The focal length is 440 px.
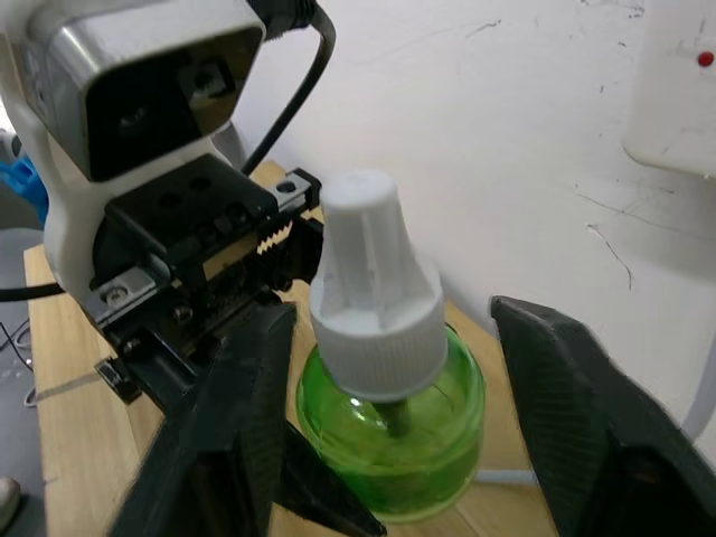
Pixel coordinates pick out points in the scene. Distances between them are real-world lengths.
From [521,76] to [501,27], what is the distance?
3.4 cm

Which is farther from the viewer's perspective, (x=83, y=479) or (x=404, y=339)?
(x=83, y=479)

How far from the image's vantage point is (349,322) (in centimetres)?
8.7

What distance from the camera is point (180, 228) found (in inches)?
4.76

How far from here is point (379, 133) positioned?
45.5 cm

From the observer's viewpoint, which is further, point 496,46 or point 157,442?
point 496,46

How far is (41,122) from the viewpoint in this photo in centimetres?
10.3

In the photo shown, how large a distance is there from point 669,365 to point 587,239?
9.7cm

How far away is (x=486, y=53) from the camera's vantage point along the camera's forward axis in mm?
300

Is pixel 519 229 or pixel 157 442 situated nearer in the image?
pixel 157 442

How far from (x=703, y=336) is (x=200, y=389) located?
0.981ft

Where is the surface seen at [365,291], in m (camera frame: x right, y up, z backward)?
(0.001, -0.004, -0.085)

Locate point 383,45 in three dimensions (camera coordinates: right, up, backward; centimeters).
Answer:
(2.3, 20.4, -38.8)

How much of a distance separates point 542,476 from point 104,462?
0.34m

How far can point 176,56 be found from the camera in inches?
3.46

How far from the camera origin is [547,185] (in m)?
0.30

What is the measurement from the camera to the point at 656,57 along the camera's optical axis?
18.5 centimetres

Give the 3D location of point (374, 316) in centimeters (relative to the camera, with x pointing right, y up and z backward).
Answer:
(0.3, -0.9, -8.6)

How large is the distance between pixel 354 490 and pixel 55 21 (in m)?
0.12

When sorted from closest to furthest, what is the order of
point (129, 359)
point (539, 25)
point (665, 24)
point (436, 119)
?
point (129, 359)
point (665, 24)
point (539, 25)
point (436, 119)

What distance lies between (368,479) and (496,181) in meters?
0.29

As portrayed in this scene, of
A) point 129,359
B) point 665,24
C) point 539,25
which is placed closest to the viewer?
point 129,359

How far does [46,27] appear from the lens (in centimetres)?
7.8
